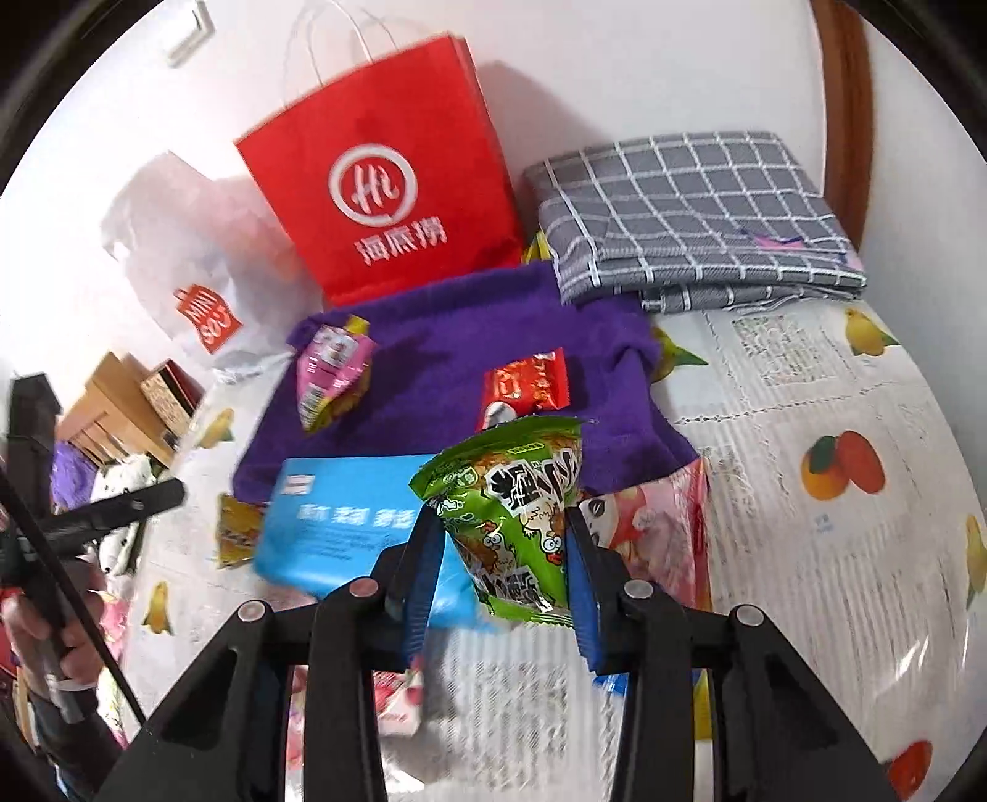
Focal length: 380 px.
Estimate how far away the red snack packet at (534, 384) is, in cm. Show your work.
True span ≈ 6.2 cm
Edge pixels: (483, 398), (566, 376)
Apparent span = sqrt((566 - 483)^2 + (398 - 376)^2) = 86 px
Distance = focal length * true span / apparent span = 380 * 6.2 / 86 = 27.4 cm
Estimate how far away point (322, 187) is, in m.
0.277
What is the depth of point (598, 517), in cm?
17.1
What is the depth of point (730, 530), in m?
0.186
